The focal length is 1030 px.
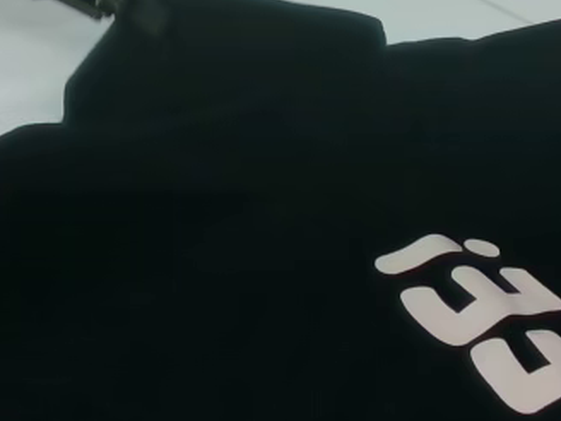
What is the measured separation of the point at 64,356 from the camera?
352 millimetres

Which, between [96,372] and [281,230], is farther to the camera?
[281,230]

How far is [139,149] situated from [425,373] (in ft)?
0.604

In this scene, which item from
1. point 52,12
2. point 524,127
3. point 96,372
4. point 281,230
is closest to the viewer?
point 96,372

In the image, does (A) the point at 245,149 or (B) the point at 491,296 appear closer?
(B) the point at 491,296

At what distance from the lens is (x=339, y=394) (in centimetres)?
33.7

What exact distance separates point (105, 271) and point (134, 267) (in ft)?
0.036

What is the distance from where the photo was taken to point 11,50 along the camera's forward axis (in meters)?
0.596

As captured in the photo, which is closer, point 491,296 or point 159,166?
point 491,296

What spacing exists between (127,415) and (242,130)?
0.192 m

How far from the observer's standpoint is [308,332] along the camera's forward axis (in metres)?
0.364

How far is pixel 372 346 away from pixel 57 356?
0.107m

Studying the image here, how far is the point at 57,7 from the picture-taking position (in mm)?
656

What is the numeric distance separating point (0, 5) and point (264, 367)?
0.402 m

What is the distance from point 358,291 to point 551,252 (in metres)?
0.080

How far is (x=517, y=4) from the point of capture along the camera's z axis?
2.131 feet

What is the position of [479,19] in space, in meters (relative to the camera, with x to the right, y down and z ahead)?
(0.120, -0.116, 0.627)

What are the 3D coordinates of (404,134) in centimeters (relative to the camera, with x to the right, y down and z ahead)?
(5.8, -3.6, 48.8)

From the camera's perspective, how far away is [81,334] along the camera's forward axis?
363 millimetres

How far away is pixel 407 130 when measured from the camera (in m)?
0.491

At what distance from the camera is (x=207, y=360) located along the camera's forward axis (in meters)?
0.351

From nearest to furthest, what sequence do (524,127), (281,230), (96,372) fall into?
(96,372), (281,230), (524,127)

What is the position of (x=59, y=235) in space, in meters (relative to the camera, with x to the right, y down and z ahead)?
(-0.089, 0.010, 0.414)
